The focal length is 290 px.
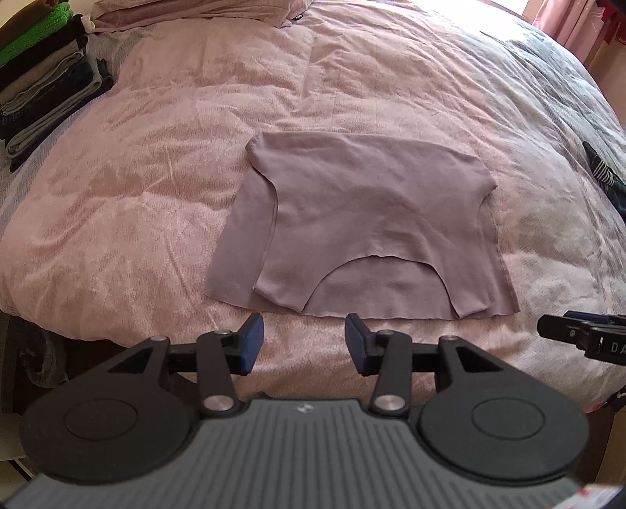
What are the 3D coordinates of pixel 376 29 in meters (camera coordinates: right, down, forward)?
(0.170, -0.532, 0.540)

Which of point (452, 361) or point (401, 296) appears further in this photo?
point (401, 296)

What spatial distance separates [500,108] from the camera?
451mm

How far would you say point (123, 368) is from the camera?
7.2cm

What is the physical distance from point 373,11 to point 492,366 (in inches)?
33.75

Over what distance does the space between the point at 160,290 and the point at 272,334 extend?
12.9 centimetres

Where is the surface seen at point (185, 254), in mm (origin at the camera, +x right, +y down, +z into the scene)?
(-132, 4, 305)

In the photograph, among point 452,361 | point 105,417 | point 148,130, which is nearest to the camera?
point 105,417

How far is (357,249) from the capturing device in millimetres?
319

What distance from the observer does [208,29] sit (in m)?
0.526

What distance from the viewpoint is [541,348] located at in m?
0.273

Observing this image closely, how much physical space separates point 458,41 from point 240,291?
0.800 meters

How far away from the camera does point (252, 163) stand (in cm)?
36.6

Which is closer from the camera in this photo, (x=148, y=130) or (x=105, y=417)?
(x=105, y=417)

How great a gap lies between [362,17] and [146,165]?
632 mm

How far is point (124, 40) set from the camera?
0.523 metres

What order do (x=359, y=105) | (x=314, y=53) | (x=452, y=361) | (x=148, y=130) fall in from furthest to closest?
1. (x=314, y=53)
2. (x=359, y=105)
3. (x=148, y=130)
4. (x=452, y=361)

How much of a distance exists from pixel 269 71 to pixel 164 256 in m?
0.383

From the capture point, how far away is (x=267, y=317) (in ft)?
0.949

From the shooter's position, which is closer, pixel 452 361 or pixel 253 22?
pixel 452 361

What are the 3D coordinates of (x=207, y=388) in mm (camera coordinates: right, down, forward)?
(-25, 35, 66)

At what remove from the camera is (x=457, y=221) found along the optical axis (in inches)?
13.38

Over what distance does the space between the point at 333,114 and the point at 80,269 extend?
42.9 cm
